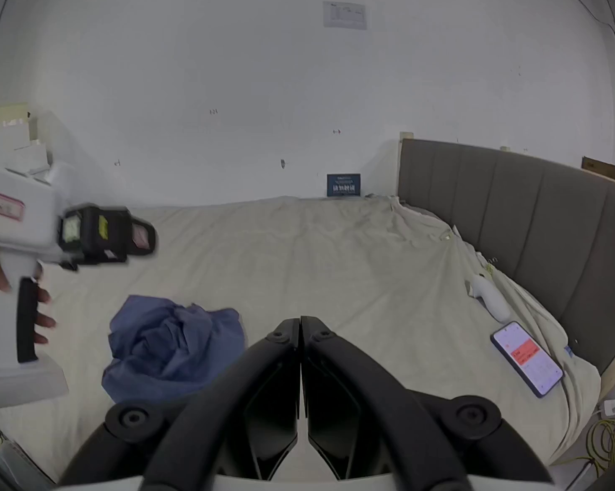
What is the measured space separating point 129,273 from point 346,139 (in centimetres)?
106.3

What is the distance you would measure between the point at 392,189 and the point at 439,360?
1.05 m

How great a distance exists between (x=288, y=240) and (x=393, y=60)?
105.4cm

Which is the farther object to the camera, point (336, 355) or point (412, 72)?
point (412, 72)

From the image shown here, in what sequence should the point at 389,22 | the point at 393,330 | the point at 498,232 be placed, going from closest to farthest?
1. the point at 393,330
2. the point at 498,232
3. the point at 389,22

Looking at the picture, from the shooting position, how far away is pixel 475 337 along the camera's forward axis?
34.7 cm

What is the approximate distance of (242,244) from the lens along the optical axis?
69.5 centimetres

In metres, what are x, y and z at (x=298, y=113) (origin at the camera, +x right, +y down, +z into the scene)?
(-0.041, -0.624, 1.015)

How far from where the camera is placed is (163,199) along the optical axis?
3.742 ft

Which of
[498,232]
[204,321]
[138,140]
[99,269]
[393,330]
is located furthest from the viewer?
[138,140]

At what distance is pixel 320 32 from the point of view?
82.9cm

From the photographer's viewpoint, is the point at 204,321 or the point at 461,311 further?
the point at 461,311

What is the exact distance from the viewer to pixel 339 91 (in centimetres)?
97.8

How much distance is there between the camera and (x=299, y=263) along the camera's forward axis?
0.60 metres

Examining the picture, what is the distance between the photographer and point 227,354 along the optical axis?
0.35 meters

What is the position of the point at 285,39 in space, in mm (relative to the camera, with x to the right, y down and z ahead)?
(-103, -969, 836)

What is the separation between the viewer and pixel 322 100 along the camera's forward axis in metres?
0.99

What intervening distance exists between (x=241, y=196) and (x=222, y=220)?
0.33 metres

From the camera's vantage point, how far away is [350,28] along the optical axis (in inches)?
32.36

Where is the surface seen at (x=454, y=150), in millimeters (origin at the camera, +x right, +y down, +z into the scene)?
(470, -288, 621)

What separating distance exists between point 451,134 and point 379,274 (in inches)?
42.96

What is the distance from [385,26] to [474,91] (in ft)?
2.14

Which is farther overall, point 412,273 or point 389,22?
point 389,22
